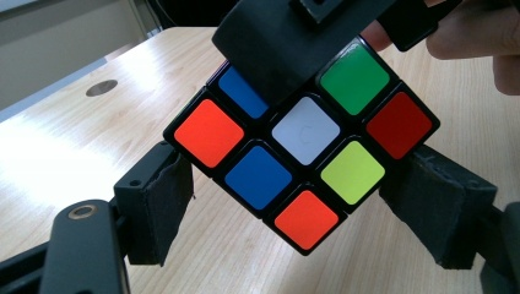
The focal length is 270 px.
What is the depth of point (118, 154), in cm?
27.6
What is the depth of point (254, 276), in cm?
16.2
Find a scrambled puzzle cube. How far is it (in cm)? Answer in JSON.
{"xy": [301, 156], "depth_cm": 7.5}
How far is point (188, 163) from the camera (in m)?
0.092
